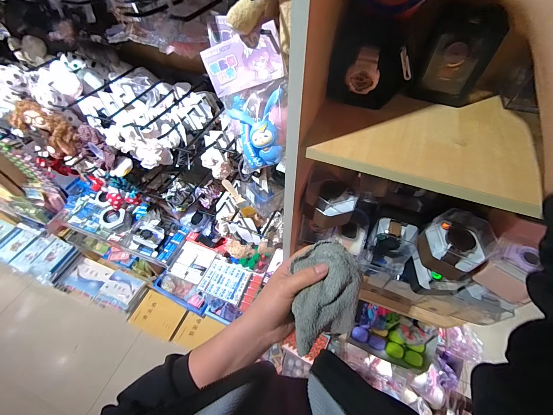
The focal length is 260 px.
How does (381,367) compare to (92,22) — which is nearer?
(92,22)

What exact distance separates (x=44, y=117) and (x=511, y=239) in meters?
0.901

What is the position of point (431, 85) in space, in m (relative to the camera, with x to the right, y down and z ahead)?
(0.220, -0.172, 0.373)

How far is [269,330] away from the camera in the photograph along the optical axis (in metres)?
0.307

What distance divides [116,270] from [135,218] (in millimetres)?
646

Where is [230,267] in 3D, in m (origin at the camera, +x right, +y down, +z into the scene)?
(-0.172, 0.221, 0.978)

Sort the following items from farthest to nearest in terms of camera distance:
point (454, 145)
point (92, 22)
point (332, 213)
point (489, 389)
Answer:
point (92, 22)
point (332, 213)
point (454, 145)
point (489, 389)

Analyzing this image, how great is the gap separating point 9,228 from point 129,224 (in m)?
1.289

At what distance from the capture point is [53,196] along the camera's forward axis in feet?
3.643

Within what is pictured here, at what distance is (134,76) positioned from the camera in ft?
2.077

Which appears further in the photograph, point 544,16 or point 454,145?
point 454,145

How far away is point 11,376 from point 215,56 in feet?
7.598

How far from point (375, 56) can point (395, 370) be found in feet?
4.241

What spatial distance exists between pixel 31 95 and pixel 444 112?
76.2 cm

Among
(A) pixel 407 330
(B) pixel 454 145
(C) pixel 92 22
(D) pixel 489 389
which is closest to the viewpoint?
(D) pixel 489 389

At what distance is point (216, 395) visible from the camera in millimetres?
252

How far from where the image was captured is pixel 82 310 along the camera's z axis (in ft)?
5.217

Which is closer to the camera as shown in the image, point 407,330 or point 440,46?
point 440,46

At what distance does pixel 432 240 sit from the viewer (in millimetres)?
419

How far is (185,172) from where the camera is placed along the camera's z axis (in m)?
0.789

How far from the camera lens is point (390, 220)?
18.51 inches

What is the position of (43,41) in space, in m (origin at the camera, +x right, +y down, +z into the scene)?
(-0.640, -0.455, 0.724)

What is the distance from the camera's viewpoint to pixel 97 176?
0.800 m
